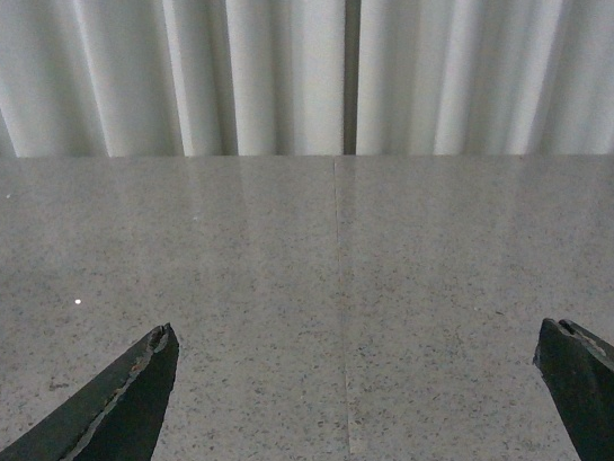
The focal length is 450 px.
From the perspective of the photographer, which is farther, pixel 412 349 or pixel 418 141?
pixel 418 141

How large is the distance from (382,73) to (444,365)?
1.468 feet

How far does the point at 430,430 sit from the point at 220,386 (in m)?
0.132

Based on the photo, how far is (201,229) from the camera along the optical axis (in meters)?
0.472

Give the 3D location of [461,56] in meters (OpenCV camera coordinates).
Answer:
(0.209, -0.235, 0.607)

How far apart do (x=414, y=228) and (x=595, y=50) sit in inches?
16.31

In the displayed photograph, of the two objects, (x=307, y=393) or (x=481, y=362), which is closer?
(x=307, y=393)

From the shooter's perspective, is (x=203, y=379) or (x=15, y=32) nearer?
(x=203, y=379)

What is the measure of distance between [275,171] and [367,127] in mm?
162

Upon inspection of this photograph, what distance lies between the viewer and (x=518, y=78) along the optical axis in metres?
0.633

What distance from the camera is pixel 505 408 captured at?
26.9 centimetres

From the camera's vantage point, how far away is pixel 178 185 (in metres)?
0.573

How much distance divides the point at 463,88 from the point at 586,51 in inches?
7.09

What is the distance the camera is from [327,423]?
0.859ft

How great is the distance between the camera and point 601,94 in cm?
64.8

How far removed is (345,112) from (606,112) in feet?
1.256

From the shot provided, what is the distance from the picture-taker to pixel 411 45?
0.624m

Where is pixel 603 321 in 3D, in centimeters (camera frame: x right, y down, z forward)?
(22.7, 7.0, 33.9)

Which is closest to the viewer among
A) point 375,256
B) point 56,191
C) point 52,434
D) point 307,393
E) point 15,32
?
point 52,434

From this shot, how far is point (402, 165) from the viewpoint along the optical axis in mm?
624

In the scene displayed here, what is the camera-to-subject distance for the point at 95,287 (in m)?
0.381

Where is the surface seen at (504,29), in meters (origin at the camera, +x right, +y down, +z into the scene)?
(0.270, -0.275, 0.611)

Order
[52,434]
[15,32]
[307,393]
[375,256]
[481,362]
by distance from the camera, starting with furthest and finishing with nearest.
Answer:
[15,32], [375,256], [481,362], [307,393], [52,434]
